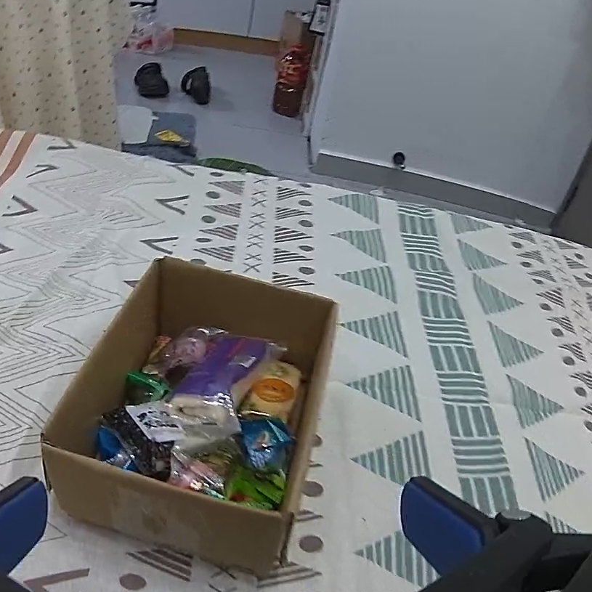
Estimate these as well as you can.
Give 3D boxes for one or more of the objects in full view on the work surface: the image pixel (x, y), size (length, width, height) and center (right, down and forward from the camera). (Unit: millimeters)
1. cardboard box: [173, 296], [212, 164, 95], [-67, 82, 377] mm

